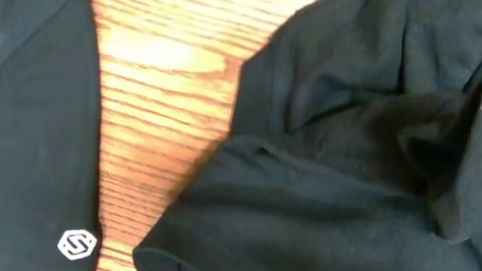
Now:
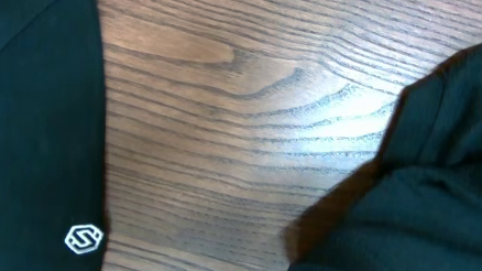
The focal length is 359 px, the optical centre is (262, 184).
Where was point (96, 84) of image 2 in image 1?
[91, 93]
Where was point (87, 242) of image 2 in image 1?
[80, 248]
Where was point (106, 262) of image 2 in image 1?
[99, 268]
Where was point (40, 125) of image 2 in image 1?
[39, 132]
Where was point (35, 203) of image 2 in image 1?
[32, 208]
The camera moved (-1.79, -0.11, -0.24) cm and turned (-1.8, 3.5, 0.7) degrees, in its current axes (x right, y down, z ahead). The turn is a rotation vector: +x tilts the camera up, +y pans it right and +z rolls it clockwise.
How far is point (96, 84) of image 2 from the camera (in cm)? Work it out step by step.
Same point in image 1: (91, 93)
Lens distortion: small
Corrected for the turn = (91, 93) rotated by (1.8, -3.5, -0.7) degrees = (60, 80)
Parallax in x = 60 - 96 = -36 px
Pixels from centre = 60 - 262 = -202 px
Depth = (focal length × move right - pixels from centre × move ahead) / parallax = (359 × (-1.79) - (-202) × (-0.24)) / (-36) = (-642.61 - 48.48) / (-36) = -691.09 / (-36) = 19.2 cm
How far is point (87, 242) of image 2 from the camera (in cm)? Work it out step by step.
Same point in image 1: (80, 248)
Lens distortion: small
Corrected for the turn = (80, 248) rotated by (1.8, -3.5, -0.7) degrees = (53, 241)
Parallax in x = 53 - 87 = -34 px
Pixels from centre = 53 - 262 = -209 px
Depth = (focal length × move right - pixels from centre × move ahead) / parallax = (359 × (-1.79) - (-209) × (-0.24)) / (-34) = (-642.61 - 50.16) / (-34) = -692.77 / (-34) = 20.4 cm
